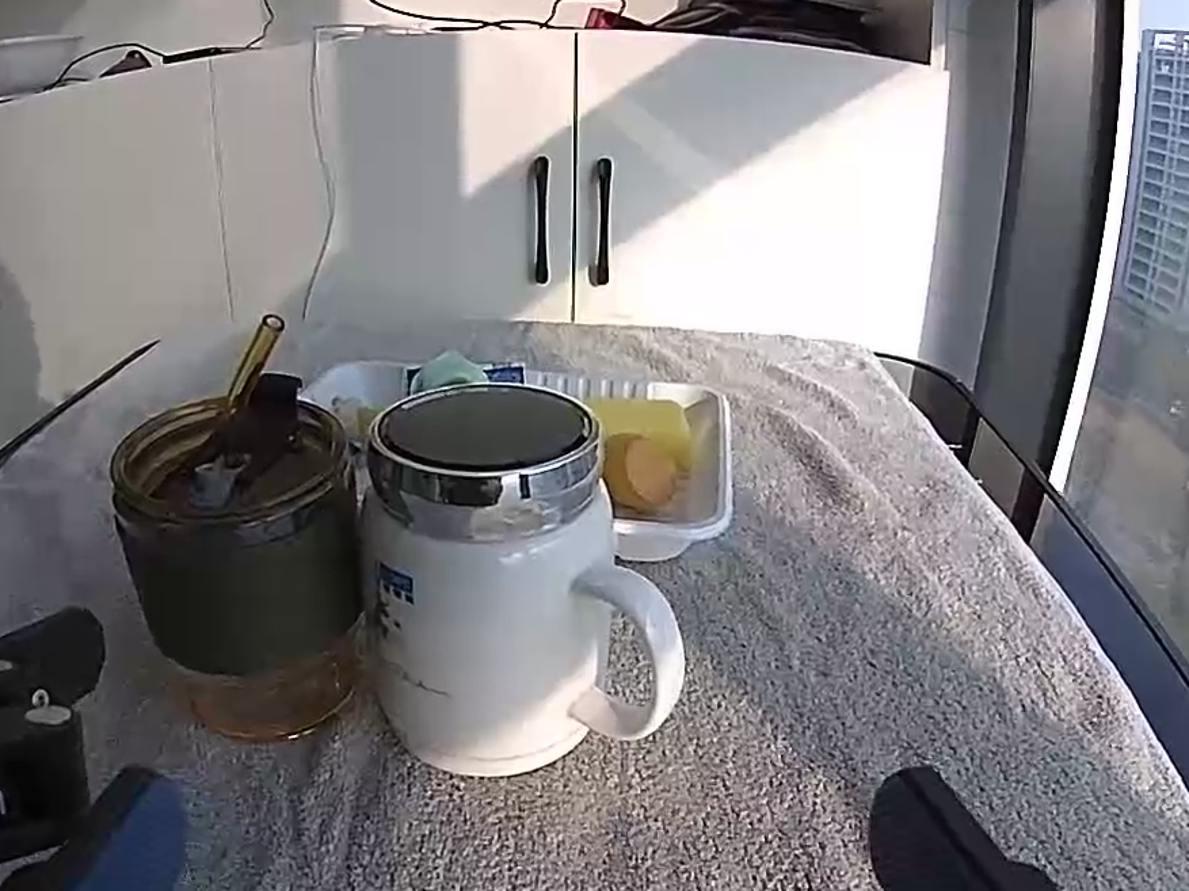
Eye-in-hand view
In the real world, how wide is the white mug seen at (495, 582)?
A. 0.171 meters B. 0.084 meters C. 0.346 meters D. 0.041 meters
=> B
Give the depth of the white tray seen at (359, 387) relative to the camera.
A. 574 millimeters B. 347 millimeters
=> A
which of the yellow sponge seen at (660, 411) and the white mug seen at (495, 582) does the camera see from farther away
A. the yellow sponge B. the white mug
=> A
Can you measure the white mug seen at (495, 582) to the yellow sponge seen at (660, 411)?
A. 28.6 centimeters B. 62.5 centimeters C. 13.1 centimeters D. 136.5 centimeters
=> A
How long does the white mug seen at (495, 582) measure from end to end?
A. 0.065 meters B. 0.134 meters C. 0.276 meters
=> B
